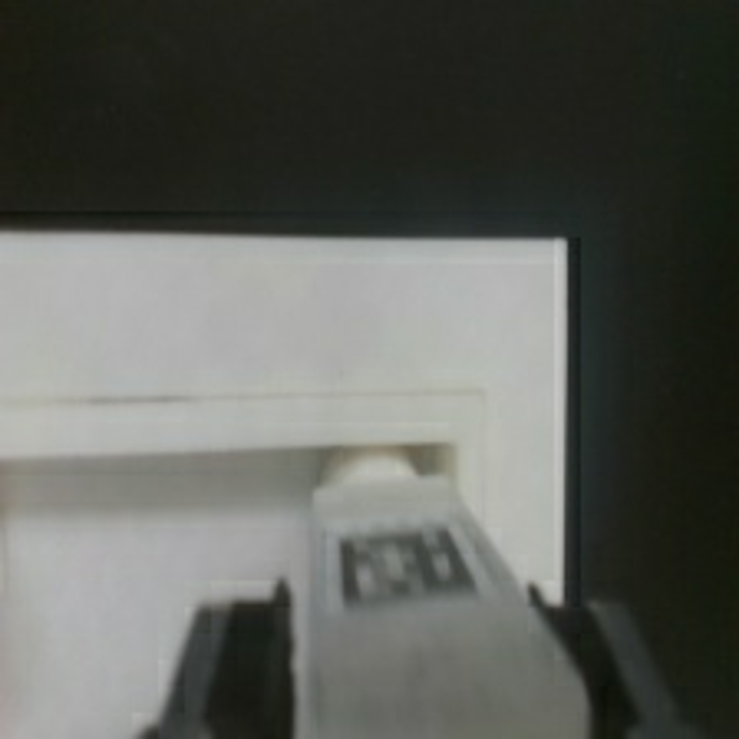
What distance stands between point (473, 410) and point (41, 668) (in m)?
0.124

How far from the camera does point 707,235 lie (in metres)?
0.159

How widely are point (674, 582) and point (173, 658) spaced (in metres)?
0.153

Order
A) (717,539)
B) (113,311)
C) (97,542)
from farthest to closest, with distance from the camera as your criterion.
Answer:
(717,539), (97,542), (113,311)

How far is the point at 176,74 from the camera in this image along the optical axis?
139 mm

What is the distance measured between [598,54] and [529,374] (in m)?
0.064

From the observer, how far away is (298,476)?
5.82 inches

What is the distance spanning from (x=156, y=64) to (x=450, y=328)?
8.7cm

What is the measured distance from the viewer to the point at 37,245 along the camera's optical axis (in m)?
0.113

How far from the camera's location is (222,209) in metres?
0.143

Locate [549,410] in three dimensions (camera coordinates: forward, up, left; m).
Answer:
(0.126, -0.006, -0.042)

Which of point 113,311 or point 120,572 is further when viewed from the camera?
point 120,572

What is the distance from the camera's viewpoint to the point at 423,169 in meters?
0.148

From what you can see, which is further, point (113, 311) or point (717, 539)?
point (717, 539)

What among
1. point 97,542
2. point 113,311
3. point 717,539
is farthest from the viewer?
point 717,539

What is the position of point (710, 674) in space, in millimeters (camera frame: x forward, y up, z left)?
(169, -57, -109)

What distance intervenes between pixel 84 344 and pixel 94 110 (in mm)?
43

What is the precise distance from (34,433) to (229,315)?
1.74 inches

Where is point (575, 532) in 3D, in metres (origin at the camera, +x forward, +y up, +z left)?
(0.161, -0.029, -0.062)

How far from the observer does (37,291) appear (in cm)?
11.3

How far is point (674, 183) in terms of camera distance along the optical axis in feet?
0.515

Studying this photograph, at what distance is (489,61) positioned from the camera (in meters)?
0.148

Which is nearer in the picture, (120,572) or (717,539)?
(120,572)
